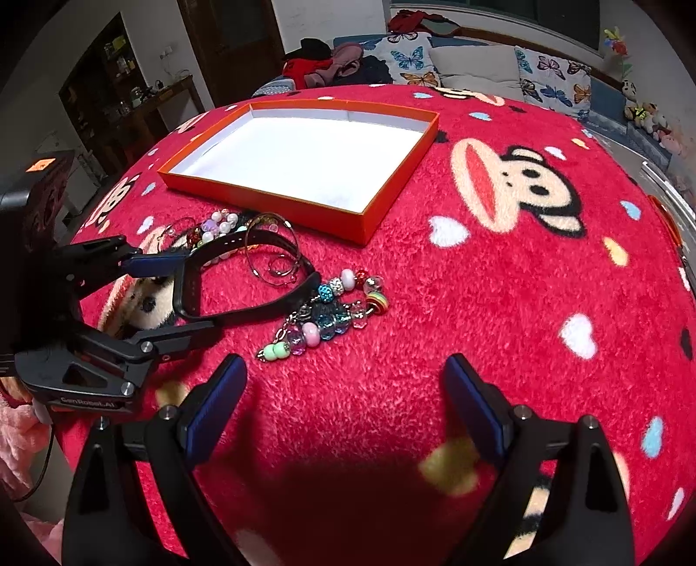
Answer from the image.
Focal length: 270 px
> Figure out whether the spot at pixel <227, 97> or the spot at pixel <324, 274> is nearer the camera.
The spot at pixel <324, 274>
> I wonder if the spot at pixel <169, 226> is further away from the camera than the spot at pixel <346, 466>. Reply YES or NO.
YES
> Range to the spot at pixel <440, 76>?
Approx. 1.209 meters
> Quick one: depth of the spot at pixel <181, 396>?
Approx. 0.133 meters
> distance camera the spot at pixel <286, 266>
Approx. 0.184 meters
> In the actual world, the spot at pixel <227, 97> is how far from the spot at pixel <440, 76>?
Approx. 1.944 meters
